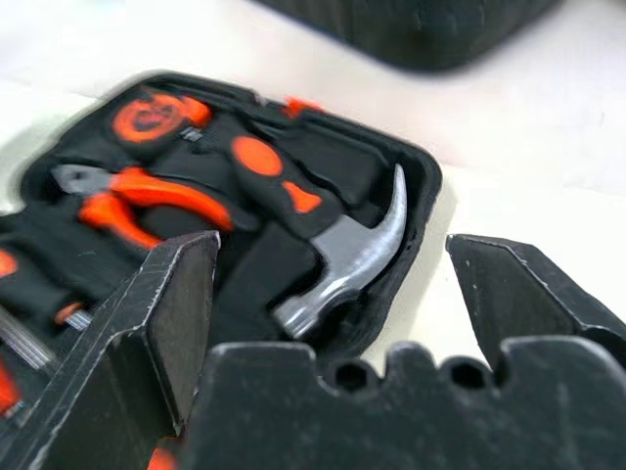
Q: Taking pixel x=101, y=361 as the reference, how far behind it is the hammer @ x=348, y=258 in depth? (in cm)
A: 12.6 cm
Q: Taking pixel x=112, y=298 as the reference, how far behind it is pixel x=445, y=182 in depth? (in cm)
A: 15.2 cm
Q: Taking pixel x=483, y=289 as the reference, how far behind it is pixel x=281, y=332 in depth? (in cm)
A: 8.1 cm
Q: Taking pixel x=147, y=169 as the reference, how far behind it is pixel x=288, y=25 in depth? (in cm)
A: 10.3 cm
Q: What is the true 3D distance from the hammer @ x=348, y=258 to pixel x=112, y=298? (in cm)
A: 12.7 cm
